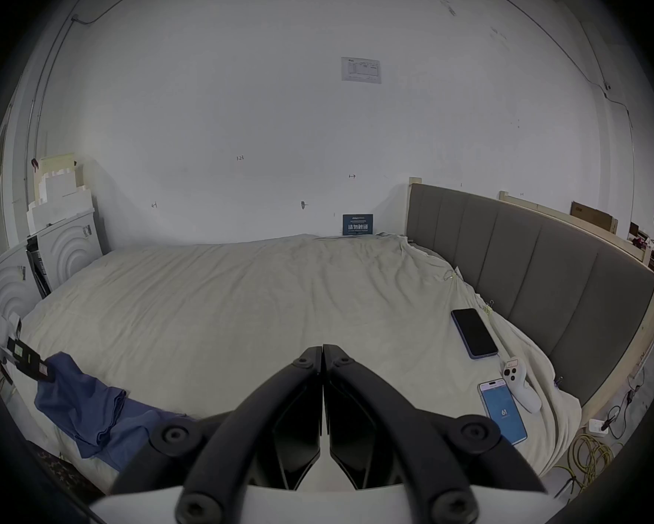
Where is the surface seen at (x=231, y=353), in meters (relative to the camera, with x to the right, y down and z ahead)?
(-0.208, 0.202, 0.405)

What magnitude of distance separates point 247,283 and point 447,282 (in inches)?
26.00

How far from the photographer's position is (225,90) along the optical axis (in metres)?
0.810

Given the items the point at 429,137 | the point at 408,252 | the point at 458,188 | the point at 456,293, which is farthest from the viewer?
the point at 458,188

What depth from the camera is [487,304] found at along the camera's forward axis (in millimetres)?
462

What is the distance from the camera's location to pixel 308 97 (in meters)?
0.888

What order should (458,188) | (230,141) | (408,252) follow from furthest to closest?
1. (458,188)
2. (230,141)
3. (408,252)

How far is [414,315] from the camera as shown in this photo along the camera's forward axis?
19.87 inches

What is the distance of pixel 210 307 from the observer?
542mm

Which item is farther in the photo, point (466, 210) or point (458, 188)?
point (458, 188)

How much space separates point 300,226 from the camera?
3.850ft

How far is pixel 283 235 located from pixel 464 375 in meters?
1.076

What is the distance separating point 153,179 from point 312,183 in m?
1.018

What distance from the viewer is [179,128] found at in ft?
2.820

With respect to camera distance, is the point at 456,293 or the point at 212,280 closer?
the point at 456,293

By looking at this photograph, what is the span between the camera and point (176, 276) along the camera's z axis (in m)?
0.704

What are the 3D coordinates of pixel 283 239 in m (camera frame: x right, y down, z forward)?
(-0.235, -0.120, 1.126)

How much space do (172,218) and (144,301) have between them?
76.1cm

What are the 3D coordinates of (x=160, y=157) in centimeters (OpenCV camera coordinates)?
(-101.4, -62.7, 91.1)

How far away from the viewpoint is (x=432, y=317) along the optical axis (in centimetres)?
49.1

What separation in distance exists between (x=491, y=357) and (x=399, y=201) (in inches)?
39.15

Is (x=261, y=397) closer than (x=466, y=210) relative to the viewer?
Yes

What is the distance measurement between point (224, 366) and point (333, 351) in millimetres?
389
